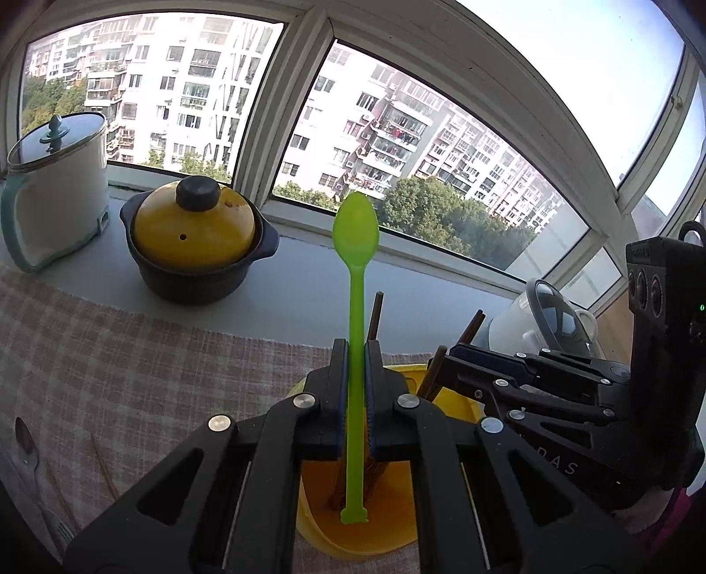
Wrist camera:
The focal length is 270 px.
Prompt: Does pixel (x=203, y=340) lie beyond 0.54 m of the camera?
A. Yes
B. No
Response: B. No

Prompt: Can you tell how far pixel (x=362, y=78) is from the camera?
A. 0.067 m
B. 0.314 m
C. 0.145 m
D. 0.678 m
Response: B. 0.314 m

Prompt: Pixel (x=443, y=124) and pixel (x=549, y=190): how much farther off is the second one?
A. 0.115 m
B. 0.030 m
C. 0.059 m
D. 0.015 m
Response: A. 0.115 m

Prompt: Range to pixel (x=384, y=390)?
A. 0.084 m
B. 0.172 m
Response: A. 0.084 m

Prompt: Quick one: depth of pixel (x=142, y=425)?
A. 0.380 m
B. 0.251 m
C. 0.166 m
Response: C. 0.166 m

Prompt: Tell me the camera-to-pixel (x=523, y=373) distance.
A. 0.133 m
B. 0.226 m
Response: A. 0.133 m

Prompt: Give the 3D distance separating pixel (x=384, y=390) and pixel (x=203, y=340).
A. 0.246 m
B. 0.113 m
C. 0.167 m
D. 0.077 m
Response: A. 0.246 m

